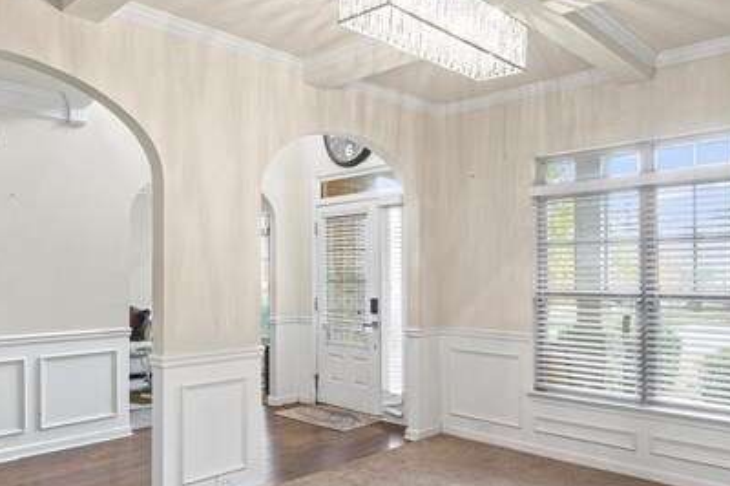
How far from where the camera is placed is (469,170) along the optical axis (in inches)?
198

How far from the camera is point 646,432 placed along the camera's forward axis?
3.91 meters

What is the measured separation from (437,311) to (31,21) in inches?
134

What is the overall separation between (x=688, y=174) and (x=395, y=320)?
2.87m

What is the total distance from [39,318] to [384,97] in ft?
10.3

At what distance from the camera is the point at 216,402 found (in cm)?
368

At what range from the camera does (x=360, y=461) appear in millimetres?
4377

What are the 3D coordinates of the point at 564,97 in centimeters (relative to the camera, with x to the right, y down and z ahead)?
(145, -104, 447)

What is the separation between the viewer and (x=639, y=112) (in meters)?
4.07

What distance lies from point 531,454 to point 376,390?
5.73ft

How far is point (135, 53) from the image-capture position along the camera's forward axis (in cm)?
345

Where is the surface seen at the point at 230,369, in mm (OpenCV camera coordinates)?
(-798, 765, 3751)

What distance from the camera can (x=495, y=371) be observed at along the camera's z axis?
478cm

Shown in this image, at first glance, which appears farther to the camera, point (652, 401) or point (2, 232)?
point (2, 232)

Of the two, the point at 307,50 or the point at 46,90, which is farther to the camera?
the point at 46,90

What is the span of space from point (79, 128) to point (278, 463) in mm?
3100

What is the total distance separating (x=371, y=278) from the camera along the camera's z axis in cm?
593

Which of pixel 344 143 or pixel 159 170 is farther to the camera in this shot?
pixel 344 143

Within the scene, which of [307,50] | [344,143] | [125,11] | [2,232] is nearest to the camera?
[125,11]

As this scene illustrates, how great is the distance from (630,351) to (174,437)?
9.61 feet

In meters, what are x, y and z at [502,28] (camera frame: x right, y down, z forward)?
(0.64, -0.98, 2.88)

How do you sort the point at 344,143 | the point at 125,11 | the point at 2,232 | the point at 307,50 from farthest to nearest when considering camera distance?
1. the point at 344,143
2. the point at 2,232
3. the point at 307,50
4. the point at 125,11

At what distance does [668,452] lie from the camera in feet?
12.5
